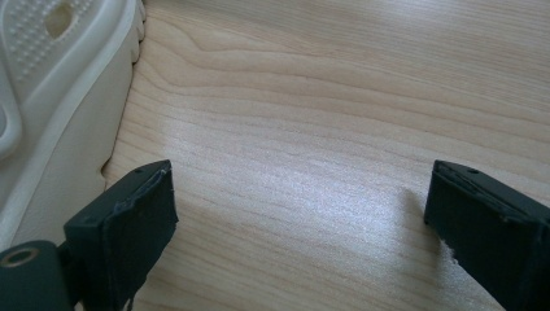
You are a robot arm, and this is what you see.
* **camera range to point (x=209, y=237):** 108 mm
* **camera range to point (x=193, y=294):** 100 mm
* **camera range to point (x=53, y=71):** 102 mm
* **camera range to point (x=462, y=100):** 122 mm
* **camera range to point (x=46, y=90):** 98 mm
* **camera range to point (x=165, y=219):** 83 mm
